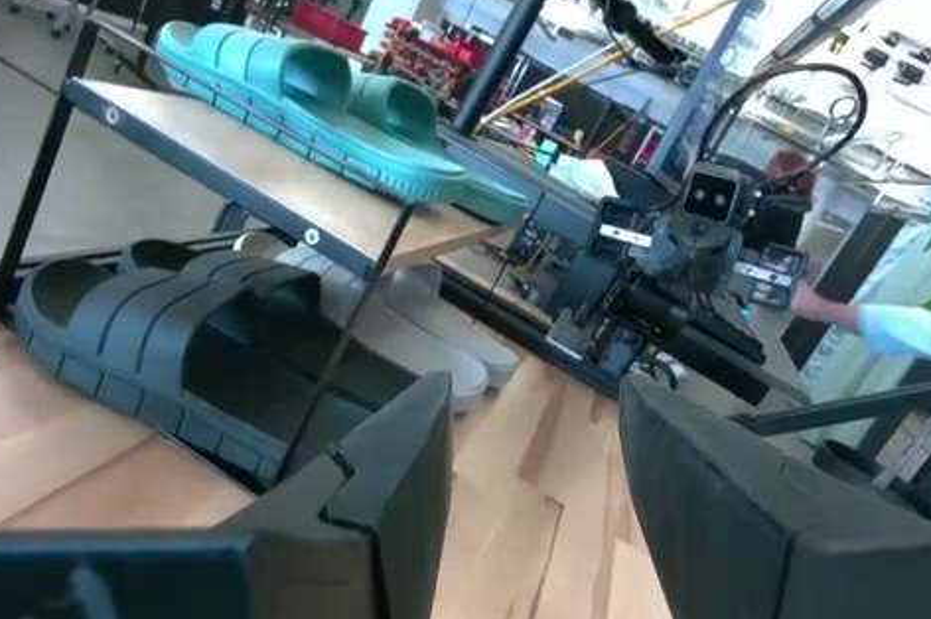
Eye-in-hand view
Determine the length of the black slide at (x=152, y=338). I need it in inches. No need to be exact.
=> 7 in
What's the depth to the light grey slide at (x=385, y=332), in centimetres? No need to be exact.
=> 54 cm
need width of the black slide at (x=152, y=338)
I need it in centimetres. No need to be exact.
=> 9 cm
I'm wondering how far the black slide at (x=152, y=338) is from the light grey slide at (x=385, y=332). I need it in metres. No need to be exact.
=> 0.21 m
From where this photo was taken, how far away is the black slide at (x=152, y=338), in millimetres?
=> 357 mm
